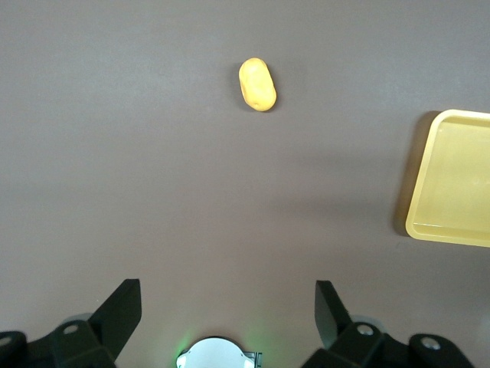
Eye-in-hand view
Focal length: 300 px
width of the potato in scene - 58 millimetres
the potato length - 94 millimetres
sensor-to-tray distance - 602 millimetres
